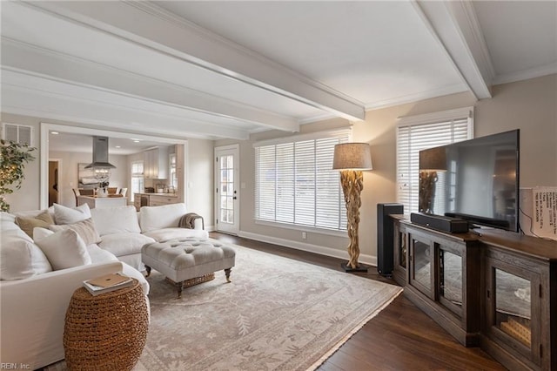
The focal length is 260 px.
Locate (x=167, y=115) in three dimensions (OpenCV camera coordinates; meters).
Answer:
(-2.06, -1.30, 4.92)

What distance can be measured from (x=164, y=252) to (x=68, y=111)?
2.95m

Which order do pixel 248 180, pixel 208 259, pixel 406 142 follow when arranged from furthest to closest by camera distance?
pixel 248 180, pixel 406 142, pixel 208 259

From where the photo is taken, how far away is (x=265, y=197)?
5699 millimetres

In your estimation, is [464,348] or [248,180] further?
[248,180]

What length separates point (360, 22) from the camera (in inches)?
78.7

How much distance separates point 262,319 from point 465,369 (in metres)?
1.54

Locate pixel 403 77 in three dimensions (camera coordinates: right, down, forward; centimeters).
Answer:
(143, -124, 303)

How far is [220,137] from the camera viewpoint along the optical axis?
20.0ft

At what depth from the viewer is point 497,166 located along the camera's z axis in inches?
81.7

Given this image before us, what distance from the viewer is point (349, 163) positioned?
3.63m

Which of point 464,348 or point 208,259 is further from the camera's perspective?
point 208,259

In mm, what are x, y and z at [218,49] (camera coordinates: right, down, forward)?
(-505, -1154, 2244)

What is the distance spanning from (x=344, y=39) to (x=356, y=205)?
226 cm

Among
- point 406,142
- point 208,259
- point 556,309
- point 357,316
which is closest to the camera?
point 556,309

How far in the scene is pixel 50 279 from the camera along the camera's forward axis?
5.77 feet

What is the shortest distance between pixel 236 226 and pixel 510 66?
544 cm

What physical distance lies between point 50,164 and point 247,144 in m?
8.57

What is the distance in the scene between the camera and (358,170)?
3783 mm

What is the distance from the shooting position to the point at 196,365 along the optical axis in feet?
5.90

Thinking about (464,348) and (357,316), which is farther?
(357,316)

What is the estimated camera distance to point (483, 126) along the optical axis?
314cm

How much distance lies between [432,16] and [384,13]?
36cm
